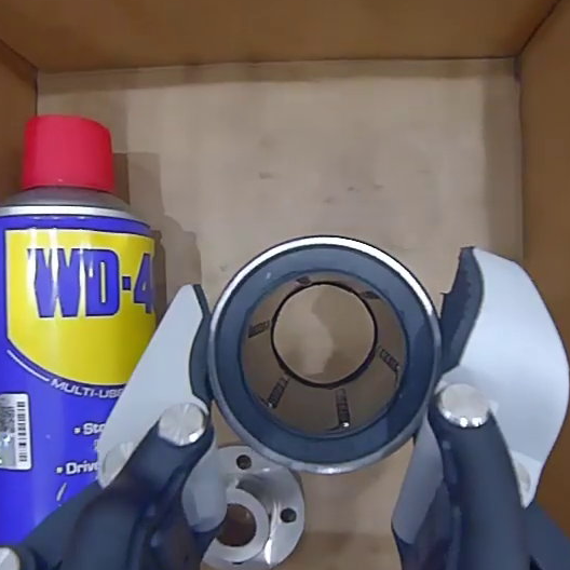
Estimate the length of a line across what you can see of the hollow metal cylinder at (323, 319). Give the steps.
True size ≈ 4.8 cm
Endpoints: (323, 236), (323, 472)
Apparent size = 472 - 236 = 236 px
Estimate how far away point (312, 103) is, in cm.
22.5
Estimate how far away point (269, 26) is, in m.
0.201
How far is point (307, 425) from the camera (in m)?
0.112
